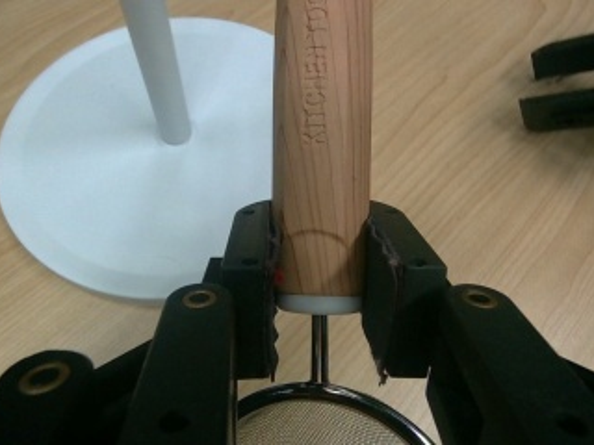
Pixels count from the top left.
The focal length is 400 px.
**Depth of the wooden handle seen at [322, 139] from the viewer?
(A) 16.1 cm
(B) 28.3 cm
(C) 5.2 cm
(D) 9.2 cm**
(D)

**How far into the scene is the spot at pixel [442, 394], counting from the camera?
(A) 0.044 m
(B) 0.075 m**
(B)

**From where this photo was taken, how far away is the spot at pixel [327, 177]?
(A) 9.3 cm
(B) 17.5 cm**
(A)

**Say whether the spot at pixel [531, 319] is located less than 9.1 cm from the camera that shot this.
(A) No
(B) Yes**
(A)

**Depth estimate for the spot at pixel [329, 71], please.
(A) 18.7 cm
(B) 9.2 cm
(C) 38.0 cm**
(B)

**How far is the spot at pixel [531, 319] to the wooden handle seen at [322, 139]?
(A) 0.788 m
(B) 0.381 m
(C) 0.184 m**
(C)

